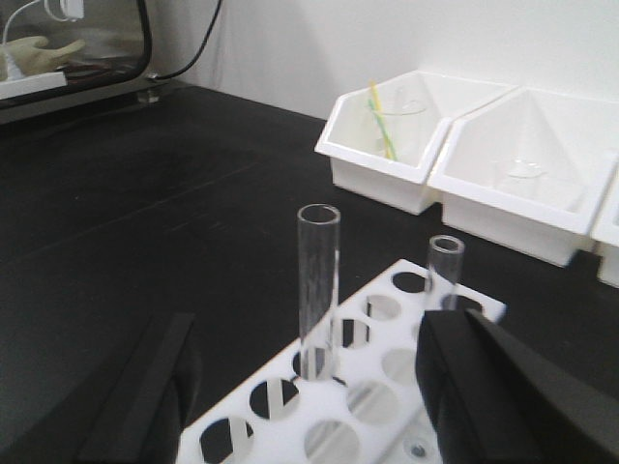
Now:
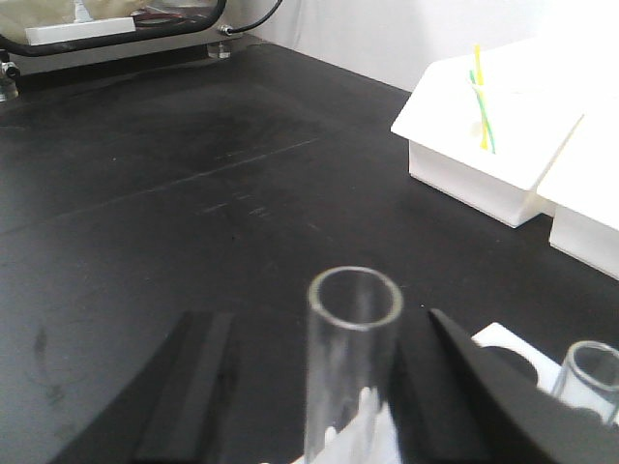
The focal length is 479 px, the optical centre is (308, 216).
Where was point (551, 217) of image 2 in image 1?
[442, 204]
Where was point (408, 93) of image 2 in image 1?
[324, 120]
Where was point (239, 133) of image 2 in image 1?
[184, 166]
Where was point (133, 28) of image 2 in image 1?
[65, 82]
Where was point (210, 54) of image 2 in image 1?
[140, 99]
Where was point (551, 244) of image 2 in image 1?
[444, 223]
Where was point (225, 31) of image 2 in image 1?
[153, 78]
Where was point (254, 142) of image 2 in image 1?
[199, 172]
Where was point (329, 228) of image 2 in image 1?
[277, 232]
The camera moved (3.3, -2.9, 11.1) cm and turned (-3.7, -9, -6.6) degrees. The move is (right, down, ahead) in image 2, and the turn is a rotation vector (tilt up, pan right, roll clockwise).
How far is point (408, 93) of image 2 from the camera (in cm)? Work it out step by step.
Same point in image 1: (324, 120)
Lens distortion: small
With the camera's turn undone = (324, 120) rotated by (3.7, 9, 6.6) degrees = (414, 92)
Disparity in x = 414 − 408 = 6 px, too small to triangulate
Estimated depth ≈ 78.3 cm
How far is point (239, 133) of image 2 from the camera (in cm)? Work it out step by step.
Same point in image 1: (184, 166)
Lens distortion: small
With the camera's turn undone = (184, 166) rotated by (3.7, 9, 6.6) degrees = (269, 127)
Disparity in x = 269 − 239 = 30 px
Pixels from centre = 269 − 308 = -39 px
Depth = (focal length × move right − pixels from centre × move ahead) / disparity = (479 × 3.3 − (-39) × 11.1) / 30 = (1580.7 − (-432.9)) / 30 = 2013.6 / 30 = 67.1 cm
